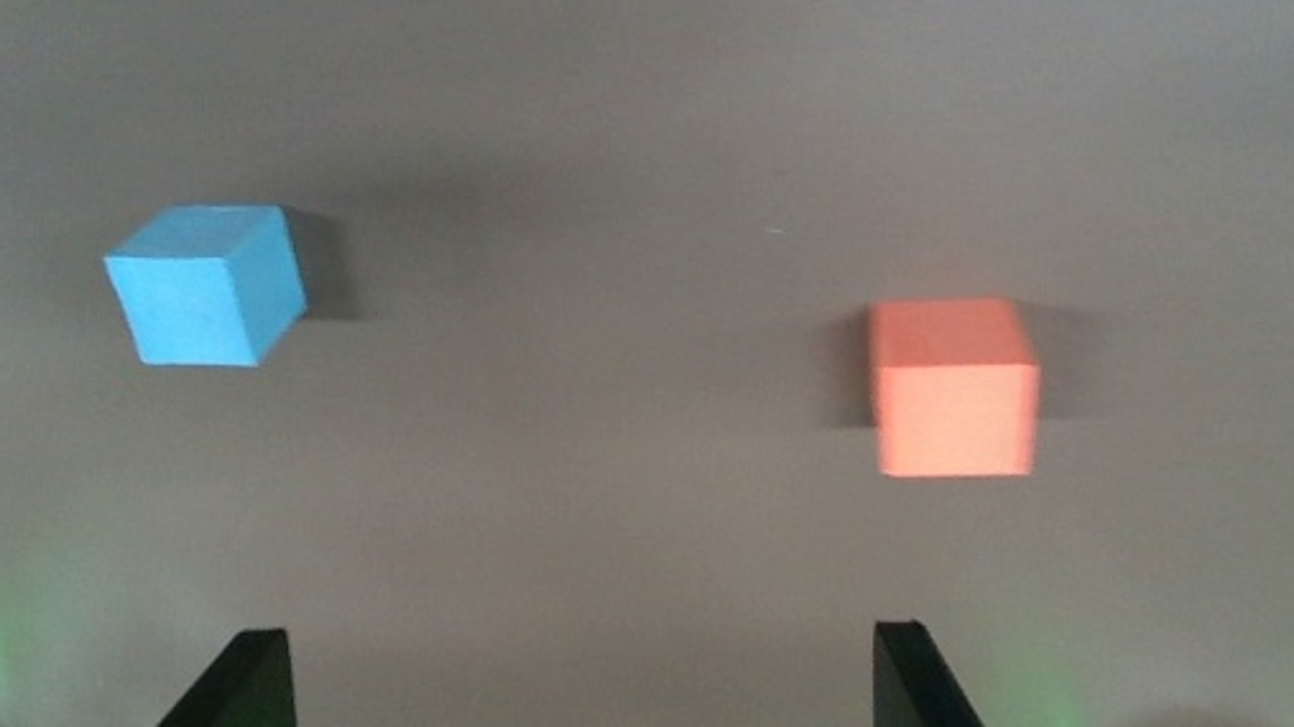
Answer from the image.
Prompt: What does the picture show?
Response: A blue cube on the left and an orange-red cube on the right rest on a plain grey-brown surface, with two dark gripper fingers at the bottom edge.

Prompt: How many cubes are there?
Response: Two

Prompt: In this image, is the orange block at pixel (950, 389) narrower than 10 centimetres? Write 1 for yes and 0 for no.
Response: 1

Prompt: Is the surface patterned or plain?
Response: Plain

